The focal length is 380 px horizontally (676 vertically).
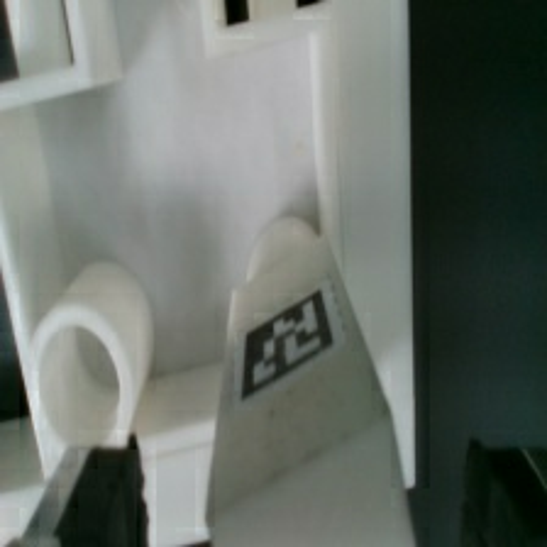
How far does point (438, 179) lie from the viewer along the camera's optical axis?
143 millimetres

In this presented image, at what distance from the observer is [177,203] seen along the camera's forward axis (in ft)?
0.46

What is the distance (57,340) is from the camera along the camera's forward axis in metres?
0.13

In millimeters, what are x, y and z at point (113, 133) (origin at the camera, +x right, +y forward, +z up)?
(-57, 135, 27)

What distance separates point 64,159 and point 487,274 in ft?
0.52

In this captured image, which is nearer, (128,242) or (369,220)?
(369,220)

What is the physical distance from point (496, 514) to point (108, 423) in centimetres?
11.8

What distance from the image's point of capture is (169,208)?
0.14m

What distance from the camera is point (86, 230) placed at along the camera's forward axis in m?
0.14

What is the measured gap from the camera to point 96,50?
114 millimetres

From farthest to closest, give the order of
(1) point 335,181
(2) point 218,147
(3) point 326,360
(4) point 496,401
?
(4) point 496,401, (2) point 218,147, (1) point 335,181, (3) point 326,360

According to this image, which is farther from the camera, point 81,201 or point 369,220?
point 81,201

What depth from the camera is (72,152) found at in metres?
0.14

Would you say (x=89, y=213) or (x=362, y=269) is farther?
(x=89, y=213)

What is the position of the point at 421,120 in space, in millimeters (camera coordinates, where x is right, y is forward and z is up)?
(52, 139, 30)

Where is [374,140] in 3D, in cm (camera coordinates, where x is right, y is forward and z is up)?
(2.8, 11.2, 2.1)

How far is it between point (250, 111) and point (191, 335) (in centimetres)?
5.3

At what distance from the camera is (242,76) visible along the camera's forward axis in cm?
13.4

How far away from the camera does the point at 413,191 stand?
14.3 cm

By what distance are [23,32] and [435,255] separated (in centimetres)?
14.5

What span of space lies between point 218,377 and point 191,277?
2.4 cm

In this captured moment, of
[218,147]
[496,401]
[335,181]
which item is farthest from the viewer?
[496,401]
